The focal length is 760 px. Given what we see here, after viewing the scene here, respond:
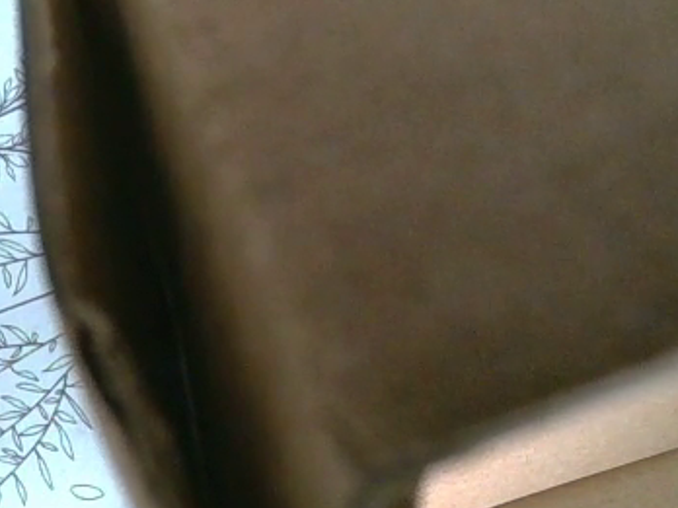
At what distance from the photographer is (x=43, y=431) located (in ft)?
0.527

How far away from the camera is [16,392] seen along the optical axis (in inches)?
6.37

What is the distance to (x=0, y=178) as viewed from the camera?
17.1cm

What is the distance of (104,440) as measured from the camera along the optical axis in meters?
0.161

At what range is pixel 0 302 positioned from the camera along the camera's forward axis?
6.51 inches

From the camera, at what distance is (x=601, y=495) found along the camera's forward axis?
161 millimetres

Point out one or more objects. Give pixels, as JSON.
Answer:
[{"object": "box", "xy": [484, 148]}]
